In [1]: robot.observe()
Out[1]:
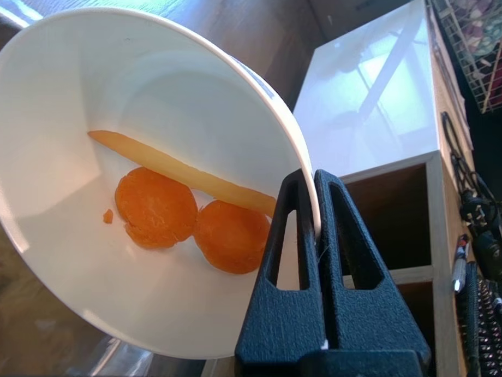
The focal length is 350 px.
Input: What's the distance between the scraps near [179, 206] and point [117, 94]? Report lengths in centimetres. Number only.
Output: 5.4
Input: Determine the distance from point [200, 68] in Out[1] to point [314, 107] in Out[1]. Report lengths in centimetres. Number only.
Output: 73.8
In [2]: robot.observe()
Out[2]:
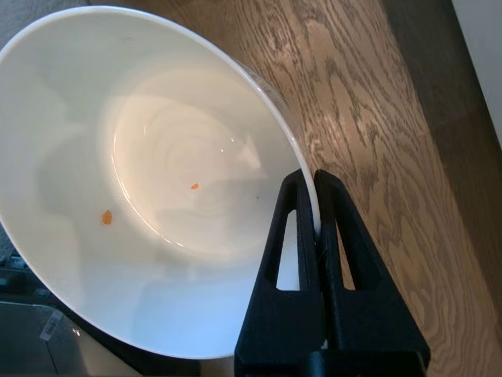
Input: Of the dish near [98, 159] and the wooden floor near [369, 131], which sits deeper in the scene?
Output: wooden floor
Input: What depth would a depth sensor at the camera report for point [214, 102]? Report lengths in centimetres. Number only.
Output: 14.8
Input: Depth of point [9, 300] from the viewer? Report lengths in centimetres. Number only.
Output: 39.8
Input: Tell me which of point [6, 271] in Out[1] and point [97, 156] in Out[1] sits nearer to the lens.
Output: point [97, 156] in Out[1]
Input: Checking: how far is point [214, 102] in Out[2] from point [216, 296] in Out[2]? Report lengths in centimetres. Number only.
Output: 8.8
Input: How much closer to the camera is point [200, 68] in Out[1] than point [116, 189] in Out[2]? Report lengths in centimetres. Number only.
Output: 3.7
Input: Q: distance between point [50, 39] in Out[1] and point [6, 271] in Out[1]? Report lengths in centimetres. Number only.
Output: 26.5
